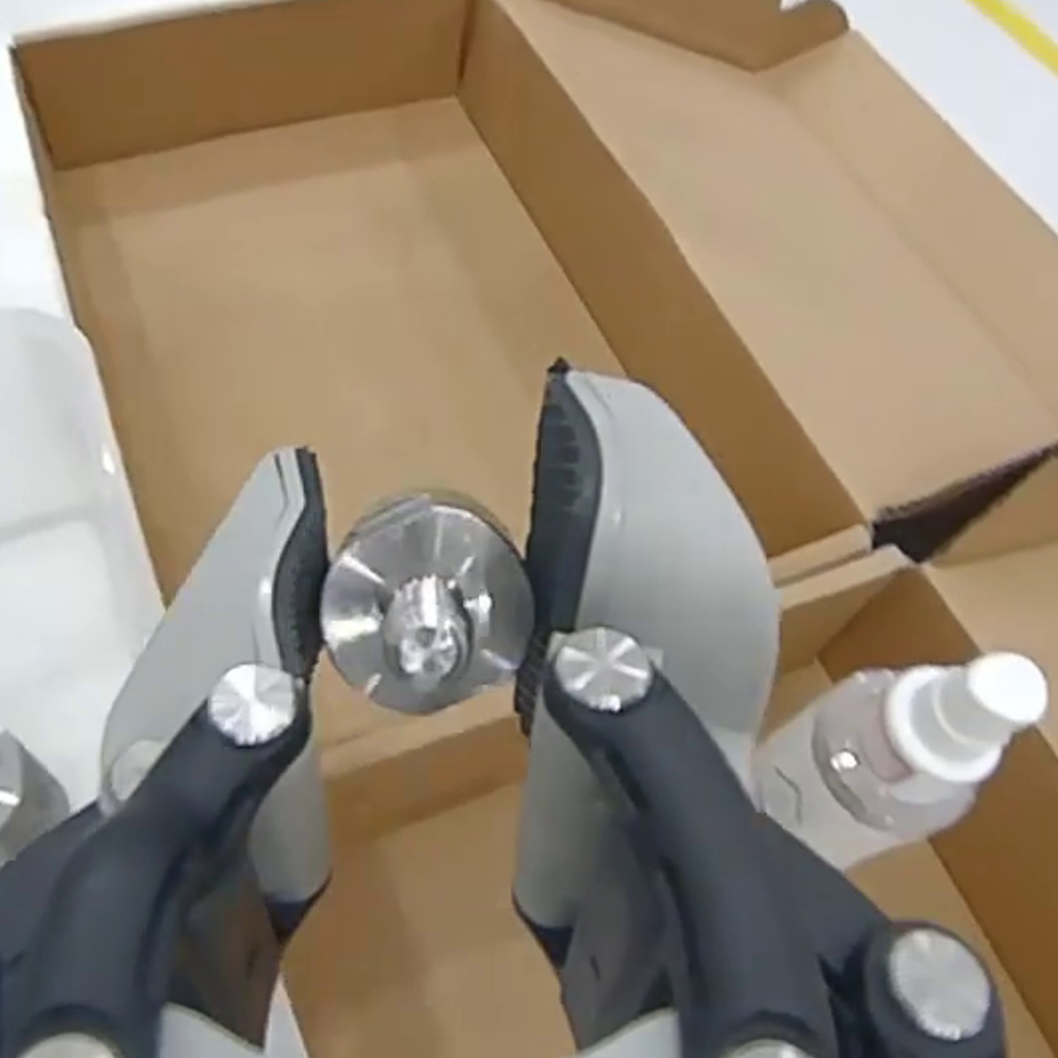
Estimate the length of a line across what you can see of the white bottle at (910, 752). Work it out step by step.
True span ~ 4.0 cm
Edge pixels: (853, 675), (959, 818)
Span in pixels = sqrt((959 - 853)**2 + (818 - 675)**2) = 178 px
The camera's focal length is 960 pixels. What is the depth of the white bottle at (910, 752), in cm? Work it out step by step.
Distance = focal length * true span / span in pixels = 960 * 4.0 / 178 = 21.6 cm
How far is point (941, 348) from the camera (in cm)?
41.3
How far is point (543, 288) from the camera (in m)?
0.43
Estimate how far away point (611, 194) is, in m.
0.39
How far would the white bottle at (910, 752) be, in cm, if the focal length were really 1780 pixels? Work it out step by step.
Distance = focal length * true span / span in pixels = 1780 * 4.0 / 178 = 40.0 cm
